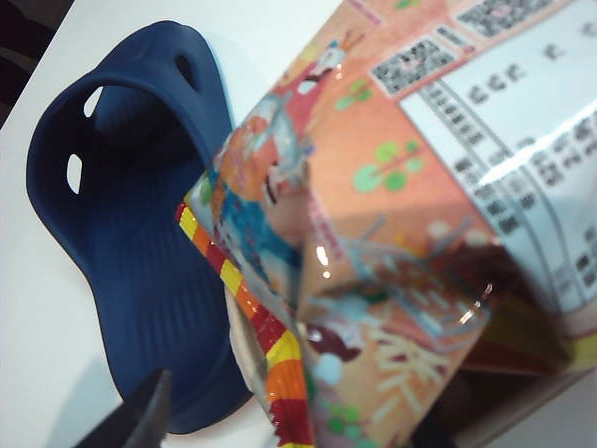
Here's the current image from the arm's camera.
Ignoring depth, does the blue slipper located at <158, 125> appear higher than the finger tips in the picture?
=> yes
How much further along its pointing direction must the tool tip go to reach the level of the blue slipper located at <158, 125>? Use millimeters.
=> 205 millimeters
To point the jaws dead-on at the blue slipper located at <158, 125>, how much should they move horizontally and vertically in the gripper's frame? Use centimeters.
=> 9.8 centimeters to the left and 2.4 centimeters down
